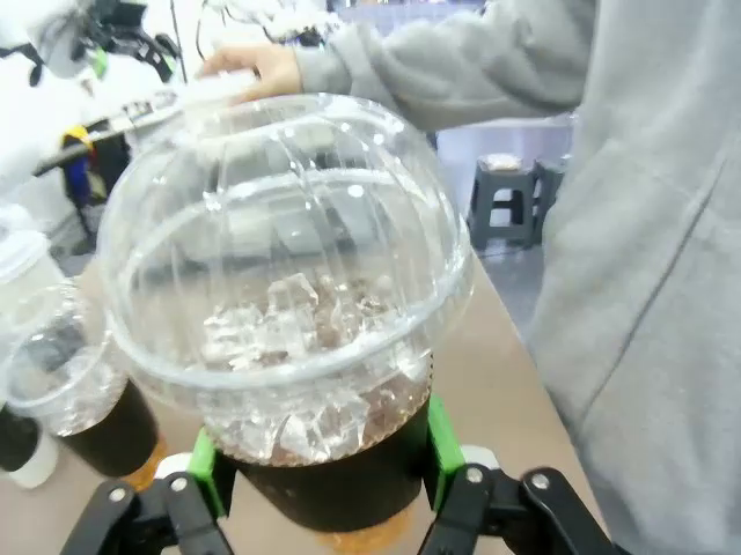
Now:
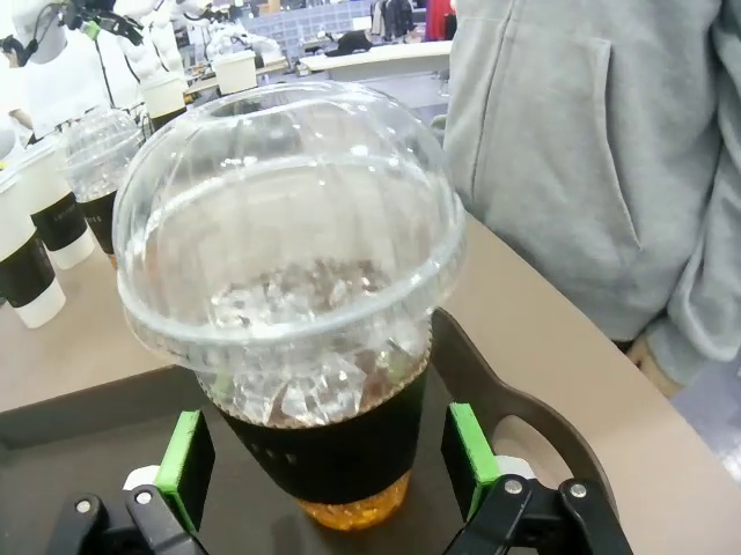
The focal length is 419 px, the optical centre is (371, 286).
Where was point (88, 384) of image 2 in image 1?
out of view
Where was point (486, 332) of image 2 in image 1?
out of view
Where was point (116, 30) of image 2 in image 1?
[143, 56]
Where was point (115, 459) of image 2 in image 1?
out of view
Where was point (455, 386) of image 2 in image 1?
out of view
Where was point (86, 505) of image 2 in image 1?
on the gripper
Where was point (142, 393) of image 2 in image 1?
out of view
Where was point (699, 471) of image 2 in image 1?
out of view
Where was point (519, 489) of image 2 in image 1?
on the gripper
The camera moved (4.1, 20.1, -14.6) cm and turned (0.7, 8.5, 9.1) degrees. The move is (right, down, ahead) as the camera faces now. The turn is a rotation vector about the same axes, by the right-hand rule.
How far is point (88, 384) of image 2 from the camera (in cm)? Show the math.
Same point in image 1: out of view, so can't triangulate
Depth by eye ≈ 28.0 cm
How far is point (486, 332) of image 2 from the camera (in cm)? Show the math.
Same point in image 1: out of view, so can't triangulate
Depth by eye ≈ 27.8 cm
